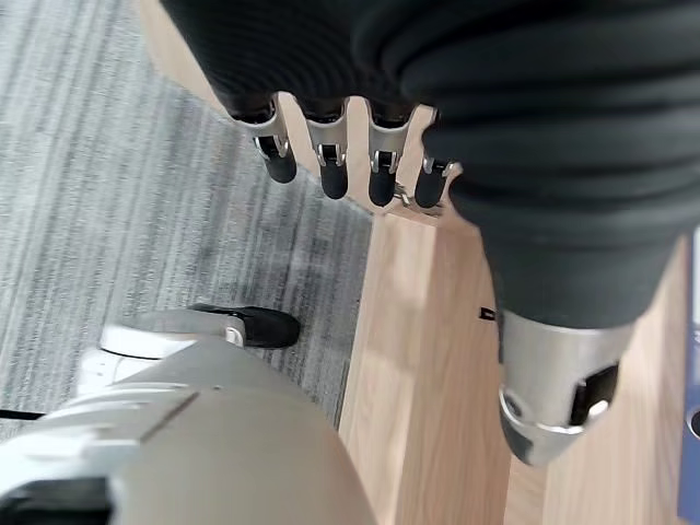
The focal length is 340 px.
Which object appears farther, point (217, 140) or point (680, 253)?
point (217, 140)

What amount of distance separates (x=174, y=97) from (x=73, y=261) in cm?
30.5

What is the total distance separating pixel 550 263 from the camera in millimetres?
57

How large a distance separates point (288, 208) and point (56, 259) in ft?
1.160

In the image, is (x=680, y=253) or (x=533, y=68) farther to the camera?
(x=680, y=253)

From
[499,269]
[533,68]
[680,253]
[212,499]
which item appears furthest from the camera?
[680,253]

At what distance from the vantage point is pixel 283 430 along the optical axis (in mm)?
127

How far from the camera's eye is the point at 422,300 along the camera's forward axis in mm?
628

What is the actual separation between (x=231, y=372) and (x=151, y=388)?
4.5 cm

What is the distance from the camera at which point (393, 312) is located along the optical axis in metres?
0.610

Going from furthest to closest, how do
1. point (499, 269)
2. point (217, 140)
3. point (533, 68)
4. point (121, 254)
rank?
point (217, 140), point (121, 254), point (499, 269), point (533, 68)

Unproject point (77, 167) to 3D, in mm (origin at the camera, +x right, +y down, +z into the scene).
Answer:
(-424, -172, 520)

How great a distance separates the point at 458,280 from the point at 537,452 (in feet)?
1.921

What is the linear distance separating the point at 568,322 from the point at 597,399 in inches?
0.92

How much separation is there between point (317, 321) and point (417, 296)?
18.9 cm

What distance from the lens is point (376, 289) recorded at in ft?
1.975

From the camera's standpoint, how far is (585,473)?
24.2 cm

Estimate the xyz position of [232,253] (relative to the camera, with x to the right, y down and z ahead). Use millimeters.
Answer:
(-214, -48, 589)

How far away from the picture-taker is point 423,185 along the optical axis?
16.6cm

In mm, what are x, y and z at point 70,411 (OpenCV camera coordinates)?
(-89, 41, 107)

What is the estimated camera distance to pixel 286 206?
2.043 feet

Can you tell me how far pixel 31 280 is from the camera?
496 mm

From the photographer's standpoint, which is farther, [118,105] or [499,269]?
[118,105]
